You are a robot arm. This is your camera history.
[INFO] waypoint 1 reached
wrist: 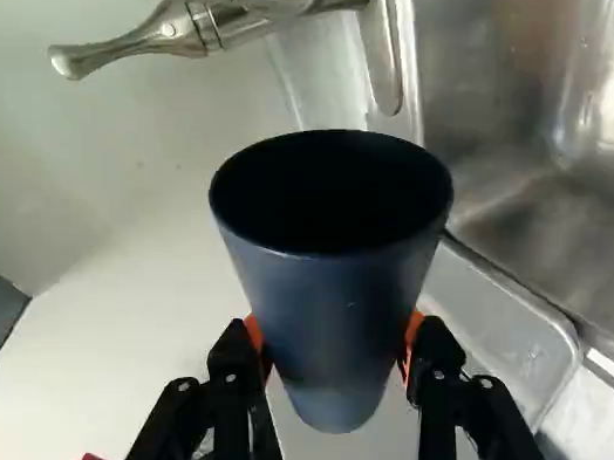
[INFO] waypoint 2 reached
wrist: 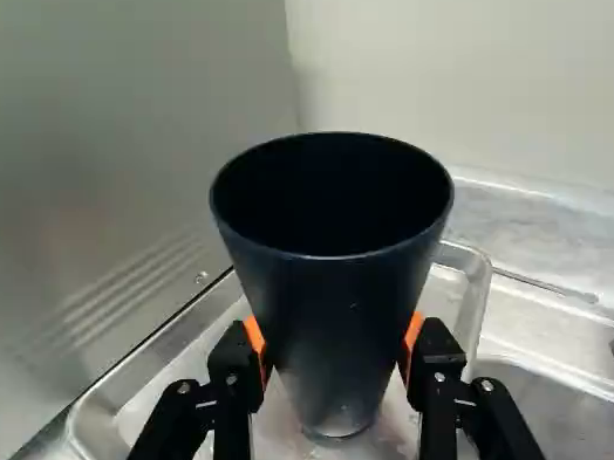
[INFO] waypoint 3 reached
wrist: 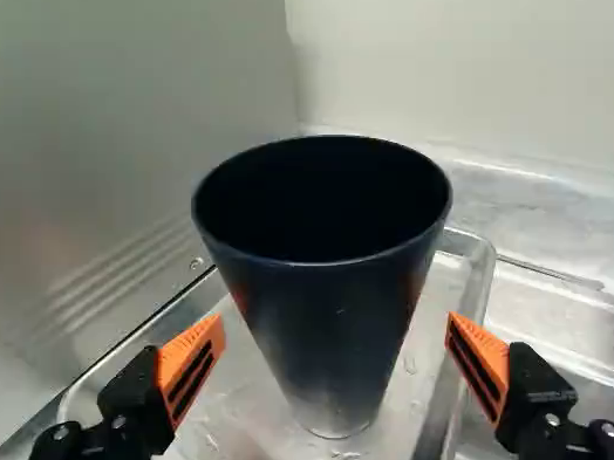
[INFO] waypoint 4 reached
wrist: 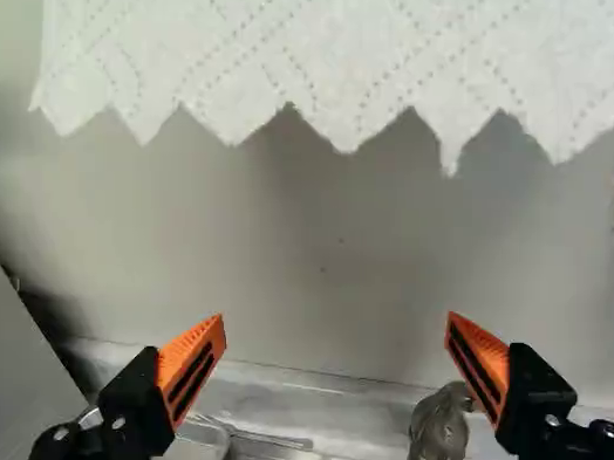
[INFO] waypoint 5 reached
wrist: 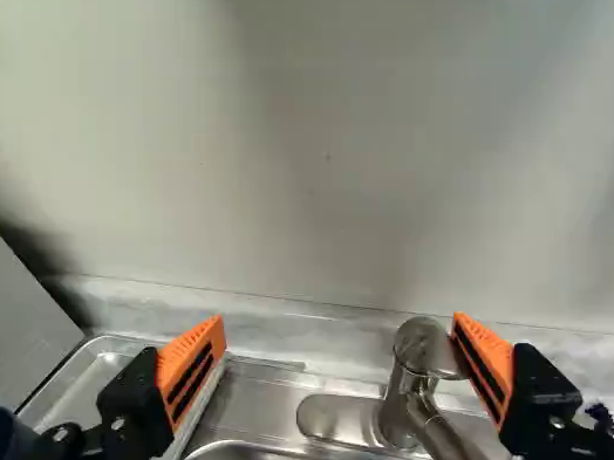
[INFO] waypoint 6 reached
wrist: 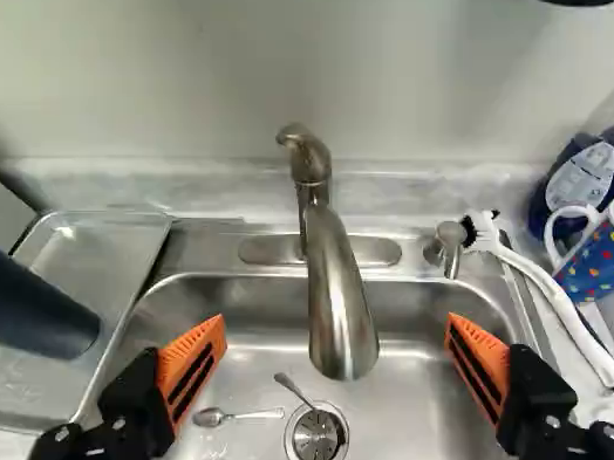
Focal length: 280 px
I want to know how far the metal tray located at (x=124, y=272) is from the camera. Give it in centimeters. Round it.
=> 45 cm
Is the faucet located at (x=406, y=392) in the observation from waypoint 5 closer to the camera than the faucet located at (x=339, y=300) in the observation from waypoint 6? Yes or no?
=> no
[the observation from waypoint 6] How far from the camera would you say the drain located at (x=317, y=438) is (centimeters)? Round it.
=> 43 cm
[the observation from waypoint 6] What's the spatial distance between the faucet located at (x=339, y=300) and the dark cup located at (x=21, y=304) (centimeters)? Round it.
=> 32 cm
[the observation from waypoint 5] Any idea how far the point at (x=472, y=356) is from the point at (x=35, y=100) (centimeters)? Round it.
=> 45 cm
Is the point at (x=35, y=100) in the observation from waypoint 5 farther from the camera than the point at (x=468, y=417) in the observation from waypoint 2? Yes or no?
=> yes
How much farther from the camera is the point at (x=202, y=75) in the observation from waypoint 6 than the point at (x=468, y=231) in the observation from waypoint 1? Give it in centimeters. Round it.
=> 7 cm
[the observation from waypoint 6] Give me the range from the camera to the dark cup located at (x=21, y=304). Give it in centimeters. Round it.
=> 29 cm
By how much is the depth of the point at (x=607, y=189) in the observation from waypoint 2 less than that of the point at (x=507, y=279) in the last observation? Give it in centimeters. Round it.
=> 14 cm
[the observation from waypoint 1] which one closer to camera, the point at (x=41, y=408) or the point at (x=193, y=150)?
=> the point at (x=193, y=150)
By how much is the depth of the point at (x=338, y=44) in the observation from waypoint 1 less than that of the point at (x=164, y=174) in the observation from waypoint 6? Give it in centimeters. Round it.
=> 11 cm
